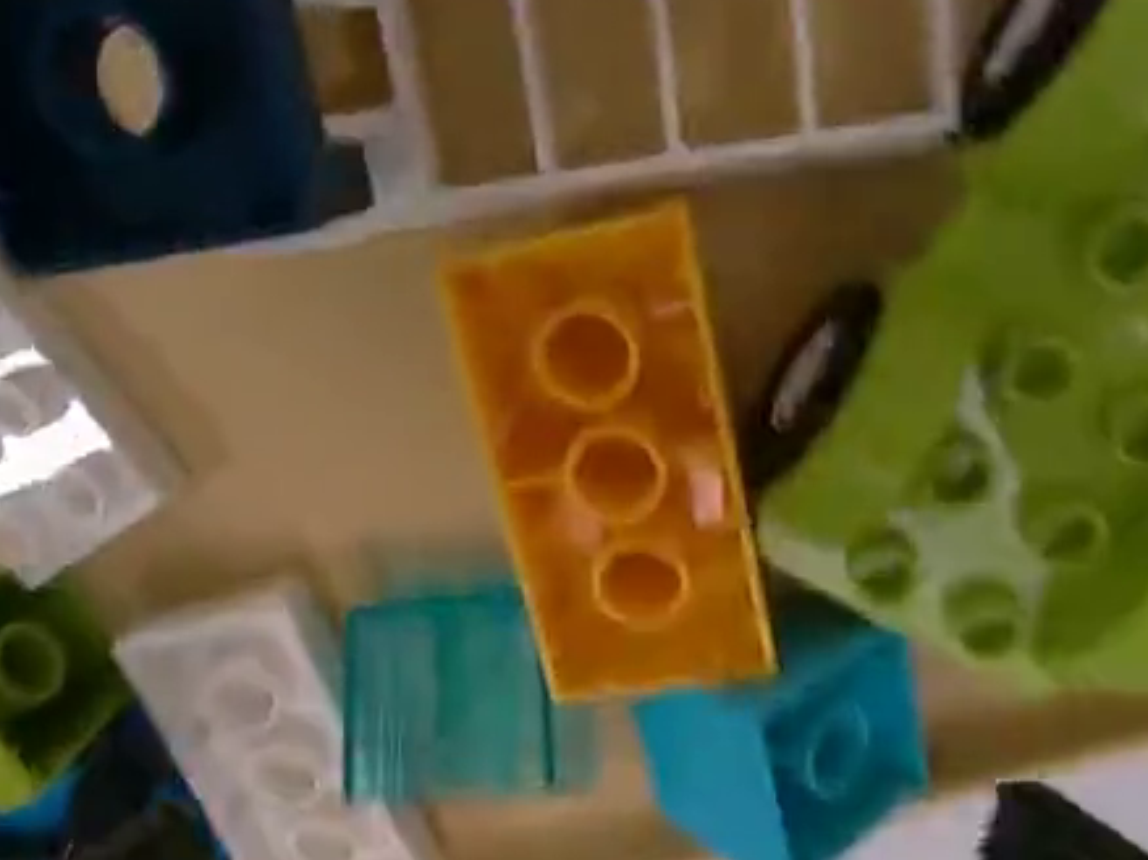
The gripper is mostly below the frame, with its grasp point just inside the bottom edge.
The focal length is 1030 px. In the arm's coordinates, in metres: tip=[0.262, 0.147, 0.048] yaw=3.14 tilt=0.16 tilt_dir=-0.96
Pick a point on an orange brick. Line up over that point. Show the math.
Orange brick: pixel (617, 465)
Where the gripper would land: (635, 612)
Error right in the picture: about -0.003 m
Error up in the picture: about 0.020 m
Picture right, in the arm's axes = (cos(yaw), sin(yaw)) = (cos(3.14), sin(3.14)) = (-1.000, 0.002)
Picture up, in the arm's axes = (-sin(yaw), cos(yaw)) = (-0.002, -1.000)
Move = error right * picture right + error up * picture up = -0.003 * (-1.000, 0.002) + 0.020 * (-0.002, -1.000) = (0.003, -0.020) m
Goal = tip + move = (0.262, 0.147) + (0.003, -0.020) = (0.265, 0.127) m
Length of the move = sqrt(0.003^2 + (-0.020)^2) = 0.02022 m
Lined up to begin with (within 0.02 m)? 0.02022 >= 0.02, so no
